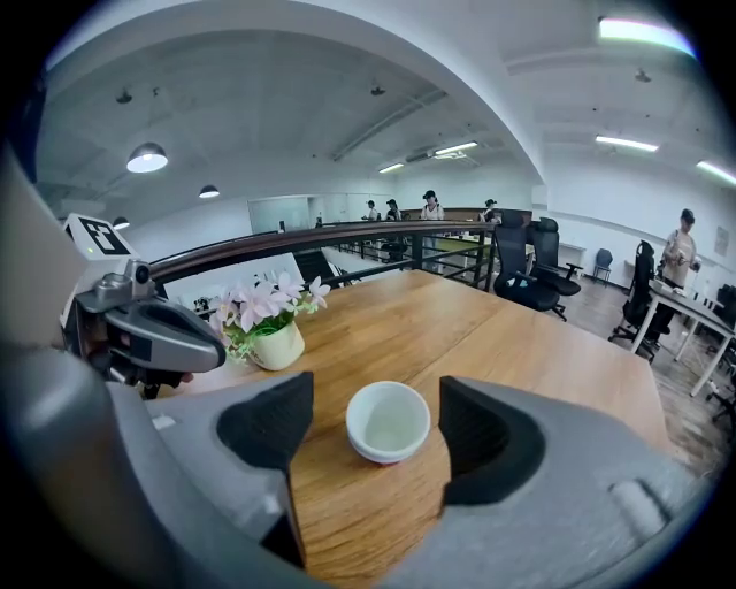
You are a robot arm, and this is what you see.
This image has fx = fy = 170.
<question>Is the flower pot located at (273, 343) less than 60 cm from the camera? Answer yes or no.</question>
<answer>yes</answer>
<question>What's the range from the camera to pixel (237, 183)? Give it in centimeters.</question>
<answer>Its depth is about 369.6 cm.</answer>
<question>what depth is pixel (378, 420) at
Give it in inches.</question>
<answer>6.4 in from the camera.</answer>
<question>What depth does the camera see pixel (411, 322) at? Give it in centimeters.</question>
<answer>Somewhere near 44.9 cm.</answer>
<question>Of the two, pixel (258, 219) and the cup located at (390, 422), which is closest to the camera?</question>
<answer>The cup located at (390, 422).</answer>
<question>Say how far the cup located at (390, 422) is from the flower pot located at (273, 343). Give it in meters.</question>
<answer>They're about 0.241 m apart.</answer>
